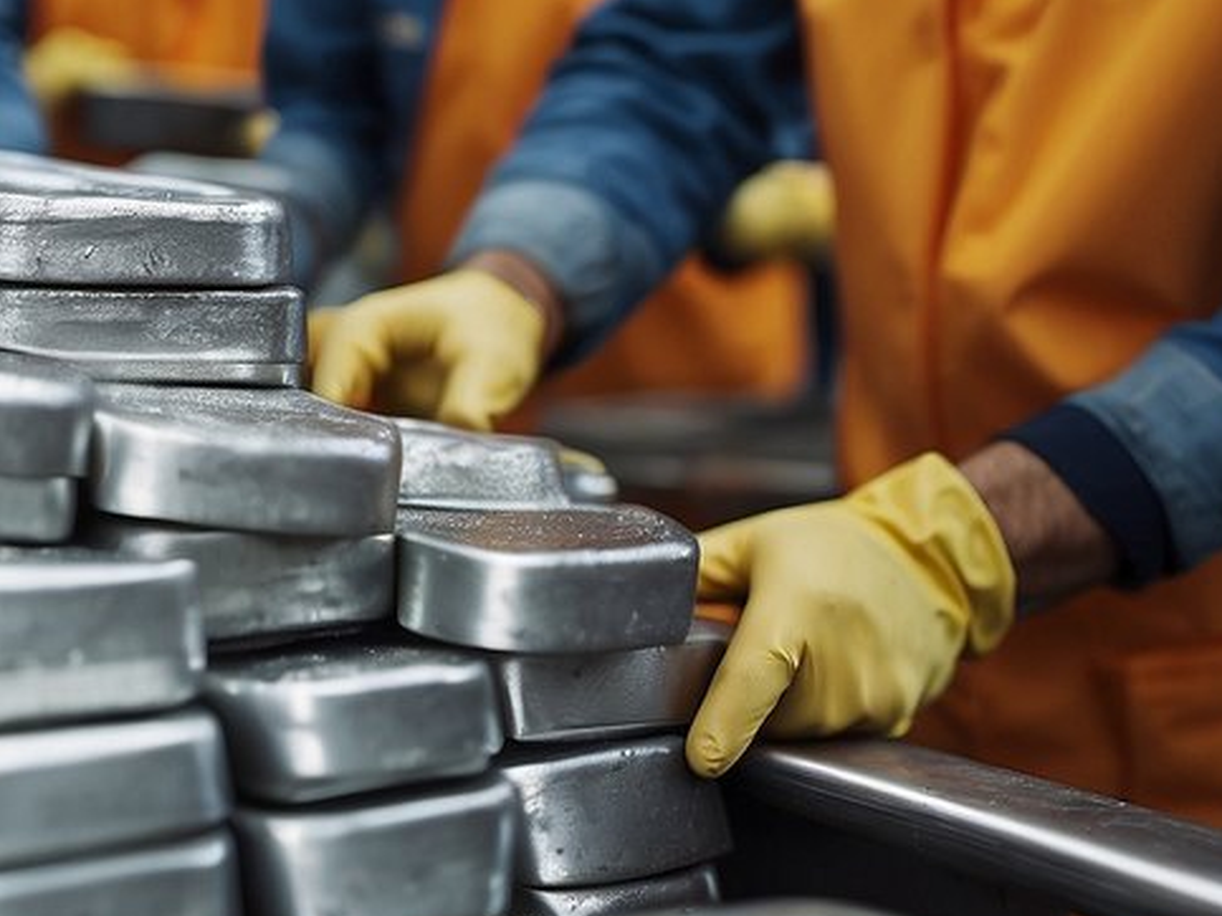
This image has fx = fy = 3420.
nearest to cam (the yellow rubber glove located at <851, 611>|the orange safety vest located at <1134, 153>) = The yellow rubber glove
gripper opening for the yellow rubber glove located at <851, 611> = 0.11 m
